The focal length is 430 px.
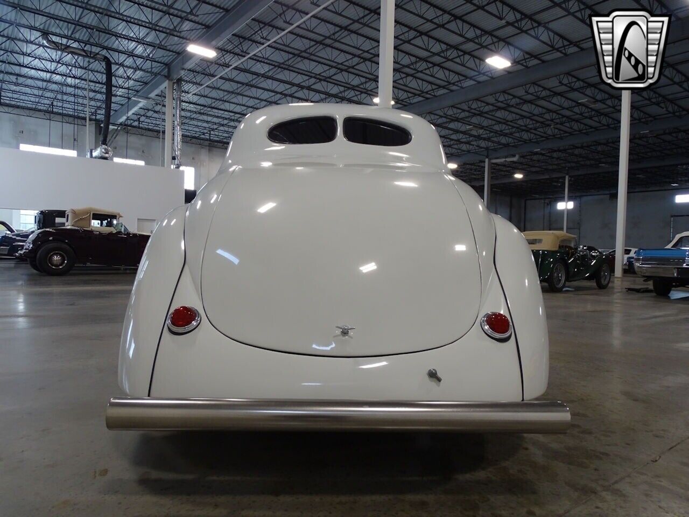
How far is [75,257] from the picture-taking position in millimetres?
10289

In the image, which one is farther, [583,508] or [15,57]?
[15,57]

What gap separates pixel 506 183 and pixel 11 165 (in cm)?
3368

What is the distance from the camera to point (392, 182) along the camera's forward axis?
1.86m

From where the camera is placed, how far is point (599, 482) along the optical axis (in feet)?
5.11

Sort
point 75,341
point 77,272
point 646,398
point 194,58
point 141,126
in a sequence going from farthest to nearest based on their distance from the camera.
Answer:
point 141,126
point 194,58
point 77,272
point 75,341
point 646,398

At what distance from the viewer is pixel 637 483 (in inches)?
61.0

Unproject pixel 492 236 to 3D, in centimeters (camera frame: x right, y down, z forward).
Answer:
(60, -9, 177)

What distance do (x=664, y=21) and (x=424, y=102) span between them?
11114 millimetres

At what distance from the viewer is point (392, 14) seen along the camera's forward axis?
834 centimetres

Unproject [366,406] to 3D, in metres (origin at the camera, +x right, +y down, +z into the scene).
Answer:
(0.06, 0.43, 1.27)

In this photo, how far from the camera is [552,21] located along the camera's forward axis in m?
13.2

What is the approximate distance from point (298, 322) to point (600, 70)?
8751 millimetres

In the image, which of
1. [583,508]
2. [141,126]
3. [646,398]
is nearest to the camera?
[583,508]

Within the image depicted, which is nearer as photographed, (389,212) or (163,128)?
(389,212)

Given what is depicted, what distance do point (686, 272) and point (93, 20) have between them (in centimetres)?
1802

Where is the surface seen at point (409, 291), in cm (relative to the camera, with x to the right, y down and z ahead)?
(23, 11, 152)

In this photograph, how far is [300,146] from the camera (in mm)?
2525

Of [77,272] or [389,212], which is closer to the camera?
[389,212]

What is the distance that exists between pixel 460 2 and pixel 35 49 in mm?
15191

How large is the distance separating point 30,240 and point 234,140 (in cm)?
964

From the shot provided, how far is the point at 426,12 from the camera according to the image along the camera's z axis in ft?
42.3

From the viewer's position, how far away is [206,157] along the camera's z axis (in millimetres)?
28844
